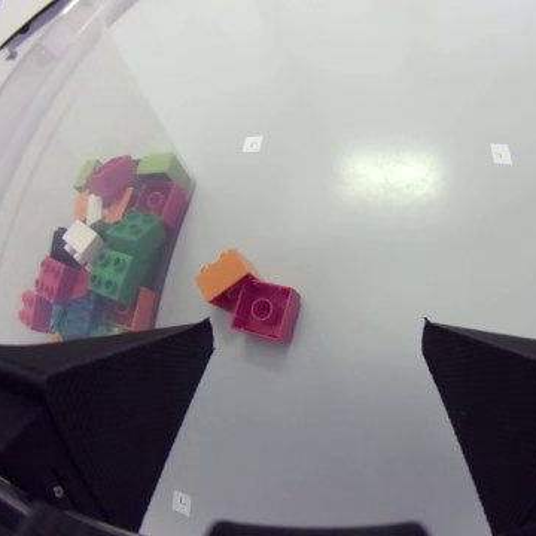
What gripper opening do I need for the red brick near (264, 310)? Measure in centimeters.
approx. 3.7 cm
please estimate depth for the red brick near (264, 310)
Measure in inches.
approx. 7.8 in
